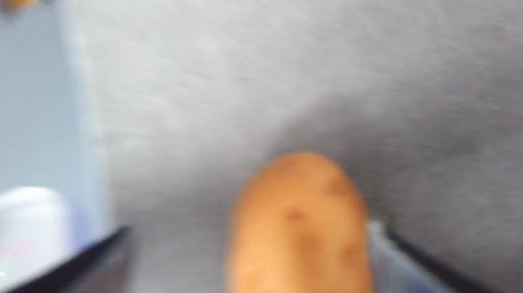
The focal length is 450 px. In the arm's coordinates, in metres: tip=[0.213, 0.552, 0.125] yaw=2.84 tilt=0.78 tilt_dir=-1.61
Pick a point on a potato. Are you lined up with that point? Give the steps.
Potato: at (303, 264)
Going straight down, the gripper lands at: (279, 253)
Error right in the image ≈ 0.008 m
Error up in the image ≈ -0.004 m
Image right, in the arm's axes = (cos(yaw), sin(yaw)) = (cos(2.84), sin(2.84)) = (-0.955, 0.297)
Image up, in the arm's axes = (-sin(yaw), cos(yaw)) = (-0.297, -0.955)
Move = error right · image right + error up · image up = 0.008 · (-0.955, 0.297) + (-0.004) · (-0.297, -0.955) = (-0.006, 0.006) m
New position = tip + move = (0.213, 0.552) + (-0.006, 0.006) = (0.207, 0.558) m
Distance to move = √((-0.006)² + 0.006²) = 0.008 m
Lined up (within 0.02 m)? 0.008 < 0.02, so yes
